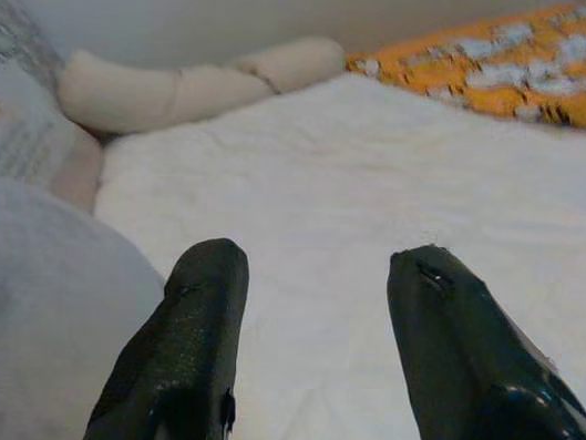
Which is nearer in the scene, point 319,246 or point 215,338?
point 215,338

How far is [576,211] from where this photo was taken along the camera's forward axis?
0.515 meters

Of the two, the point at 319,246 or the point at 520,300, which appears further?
the point at 319,246

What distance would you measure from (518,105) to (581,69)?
0.706 feet

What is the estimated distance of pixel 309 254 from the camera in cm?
53.2

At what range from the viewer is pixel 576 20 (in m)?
1.183

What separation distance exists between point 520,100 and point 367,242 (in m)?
0.462

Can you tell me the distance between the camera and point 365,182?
2.187 feet

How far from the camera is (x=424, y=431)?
0.080 meters

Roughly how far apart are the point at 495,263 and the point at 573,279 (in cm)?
6.8

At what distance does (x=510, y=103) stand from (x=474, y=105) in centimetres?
5.8

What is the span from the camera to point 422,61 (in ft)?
3.594

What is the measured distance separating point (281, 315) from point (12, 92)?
60.9cm

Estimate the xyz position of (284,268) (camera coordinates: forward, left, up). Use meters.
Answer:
(0.516, 0.011, -0.056)

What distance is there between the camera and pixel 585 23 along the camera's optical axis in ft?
3.719

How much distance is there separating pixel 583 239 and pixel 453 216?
0.134 meters

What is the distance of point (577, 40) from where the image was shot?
1029 millimetres

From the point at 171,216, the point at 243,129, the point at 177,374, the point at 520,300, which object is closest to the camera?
the point at 177,374

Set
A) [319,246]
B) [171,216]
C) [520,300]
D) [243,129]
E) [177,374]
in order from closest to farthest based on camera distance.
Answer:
[177,374] < [520,300] < [319,246] < [171,216] < [243,129]

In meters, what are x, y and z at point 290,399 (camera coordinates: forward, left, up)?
(0.361, 0.002, -0.144)

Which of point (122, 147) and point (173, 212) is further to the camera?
point (122, 147)

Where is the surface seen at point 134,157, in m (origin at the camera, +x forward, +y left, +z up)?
(0.918, 0.323, 0.125)

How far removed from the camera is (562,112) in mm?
681
